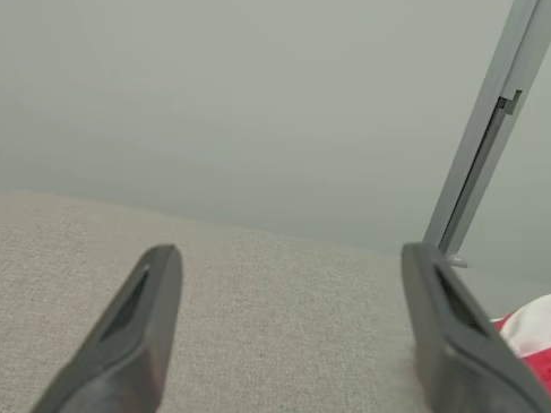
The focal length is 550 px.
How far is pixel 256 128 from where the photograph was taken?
747 mm

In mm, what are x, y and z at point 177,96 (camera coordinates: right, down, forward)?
(-126, -142, 728)

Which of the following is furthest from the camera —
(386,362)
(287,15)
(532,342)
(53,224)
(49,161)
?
(49,161)

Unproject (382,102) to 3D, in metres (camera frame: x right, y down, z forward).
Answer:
(0.143, -0.138, 0.733)

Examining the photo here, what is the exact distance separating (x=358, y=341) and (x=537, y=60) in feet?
1.762

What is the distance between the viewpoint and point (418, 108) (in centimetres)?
73.6

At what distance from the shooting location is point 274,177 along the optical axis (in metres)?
0.776

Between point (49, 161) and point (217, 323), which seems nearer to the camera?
point (217, 323)

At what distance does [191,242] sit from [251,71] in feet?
1.074

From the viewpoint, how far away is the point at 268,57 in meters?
0.707

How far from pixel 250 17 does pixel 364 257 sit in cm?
35.0

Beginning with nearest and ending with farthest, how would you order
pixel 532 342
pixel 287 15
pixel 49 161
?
pixel 532 342
pixel 287 15
pixel 49 161

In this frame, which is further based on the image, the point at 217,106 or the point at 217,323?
the point at 217,106

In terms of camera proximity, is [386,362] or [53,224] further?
[53,224]

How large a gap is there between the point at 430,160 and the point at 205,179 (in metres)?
0.315

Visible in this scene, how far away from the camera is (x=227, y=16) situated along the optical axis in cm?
68.7

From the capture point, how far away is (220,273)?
41.9cm

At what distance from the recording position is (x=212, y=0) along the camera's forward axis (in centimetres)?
67.9

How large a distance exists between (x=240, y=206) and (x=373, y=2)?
1.064 feet

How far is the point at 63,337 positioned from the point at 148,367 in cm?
26.7

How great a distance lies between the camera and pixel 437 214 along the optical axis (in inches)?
31.73

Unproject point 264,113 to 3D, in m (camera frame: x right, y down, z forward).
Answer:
(-0.014, -0.122, 0.738)

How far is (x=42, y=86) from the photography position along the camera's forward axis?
0.722 metres
